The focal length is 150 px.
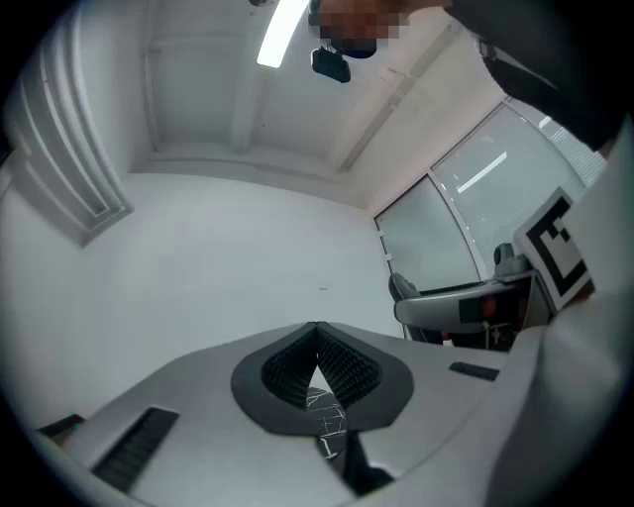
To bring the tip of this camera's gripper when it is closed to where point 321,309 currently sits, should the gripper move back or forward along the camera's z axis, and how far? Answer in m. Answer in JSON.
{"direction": "forward", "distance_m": 1.089}

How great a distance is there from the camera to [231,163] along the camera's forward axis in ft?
4.990

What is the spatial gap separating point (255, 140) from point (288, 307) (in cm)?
221.2

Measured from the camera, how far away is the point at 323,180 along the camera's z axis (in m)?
2.135

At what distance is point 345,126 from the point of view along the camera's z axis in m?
1.764

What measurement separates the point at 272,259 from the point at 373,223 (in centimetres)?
144.0

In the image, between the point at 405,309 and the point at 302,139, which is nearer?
the point at 405,309

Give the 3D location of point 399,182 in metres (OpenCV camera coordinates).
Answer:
(1.050, -0.885, 1.628)

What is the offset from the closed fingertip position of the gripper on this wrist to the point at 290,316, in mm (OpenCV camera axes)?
(-198, 428, 967)

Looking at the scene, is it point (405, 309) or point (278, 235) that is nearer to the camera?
point (405, 309)

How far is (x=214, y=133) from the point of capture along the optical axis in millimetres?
1415

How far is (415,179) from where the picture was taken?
4.614ft

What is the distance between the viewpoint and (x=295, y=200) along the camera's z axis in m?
1.512

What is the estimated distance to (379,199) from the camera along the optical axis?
1.899 meters

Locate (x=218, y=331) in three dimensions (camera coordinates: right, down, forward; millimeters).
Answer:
(-651, 524, 831)

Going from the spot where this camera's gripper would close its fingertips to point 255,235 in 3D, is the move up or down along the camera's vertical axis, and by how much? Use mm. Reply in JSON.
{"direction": "up", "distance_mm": 204}

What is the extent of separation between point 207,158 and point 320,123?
1571 millimetres

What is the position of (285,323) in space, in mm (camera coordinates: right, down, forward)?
(-223, 524, 1042)

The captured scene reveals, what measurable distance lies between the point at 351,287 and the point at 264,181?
1567 mm

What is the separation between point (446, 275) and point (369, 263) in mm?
790

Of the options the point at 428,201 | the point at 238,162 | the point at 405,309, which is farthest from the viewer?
the point at 238,162

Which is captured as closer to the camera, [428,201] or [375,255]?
[428,201]

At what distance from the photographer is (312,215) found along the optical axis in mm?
1528

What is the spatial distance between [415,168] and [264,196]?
1.724 m

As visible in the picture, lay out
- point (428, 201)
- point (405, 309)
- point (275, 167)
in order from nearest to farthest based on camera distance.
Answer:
point (405, 309)
point (428, 201)
point (275, 167)

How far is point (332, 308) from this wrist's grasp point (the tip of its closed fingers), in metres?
1.218

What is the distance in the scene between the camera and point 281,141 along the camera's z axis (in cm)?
183.8
